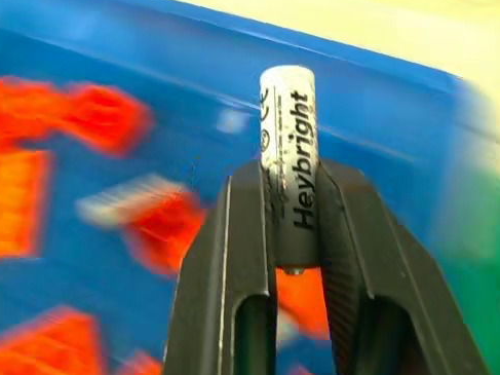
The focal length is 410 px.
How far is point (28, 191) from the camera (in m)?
0.207
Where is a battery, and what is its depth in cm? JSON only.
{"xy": [289, 117], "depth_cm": 9.1}
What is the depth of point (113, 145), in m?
0.219
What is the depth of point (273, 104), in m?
0.093
